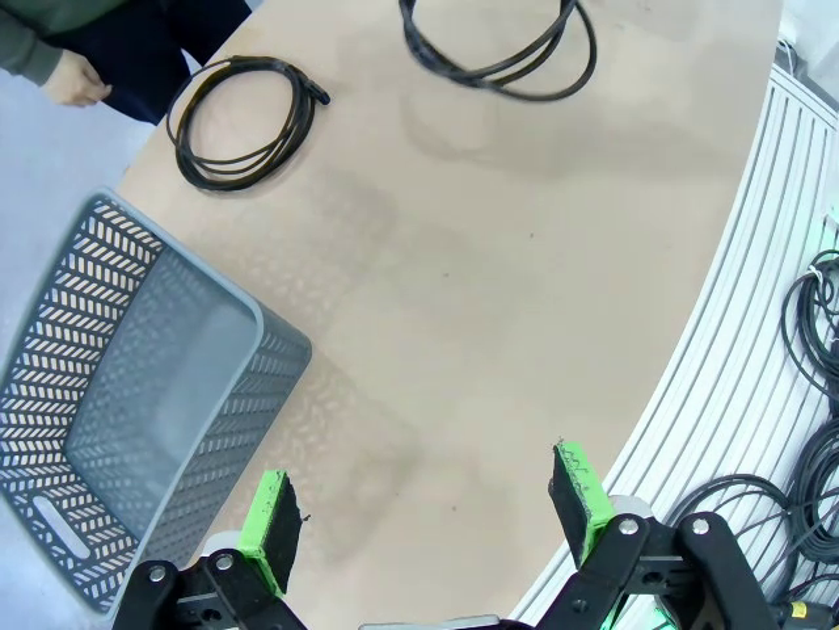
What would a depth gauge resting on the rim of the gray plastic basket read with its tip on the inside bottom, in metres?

0.115 m

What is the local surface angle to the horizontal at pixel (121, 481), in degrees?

1°

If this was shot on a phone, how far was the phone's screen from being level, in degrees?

10°

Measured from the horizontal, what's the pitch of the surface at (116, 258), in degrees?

87°

